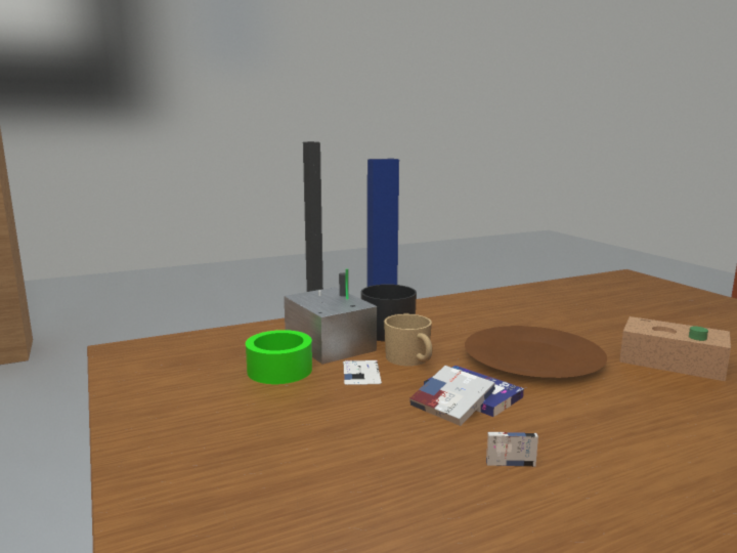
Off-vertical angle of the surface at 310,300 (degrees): 90
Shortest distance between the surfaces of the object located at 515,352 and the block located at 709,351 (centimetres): 2.4
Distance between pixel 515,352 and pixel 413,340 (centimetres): 18.4
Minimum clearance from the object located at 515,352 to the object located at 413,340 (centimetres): 5.9
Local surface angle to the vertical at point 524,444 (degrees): 0
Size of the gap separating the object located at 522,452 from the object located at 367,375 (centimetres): 23.6
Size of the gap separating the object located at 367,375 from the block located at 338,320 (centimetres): 1.0
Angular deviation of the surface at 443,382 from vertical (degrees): 74
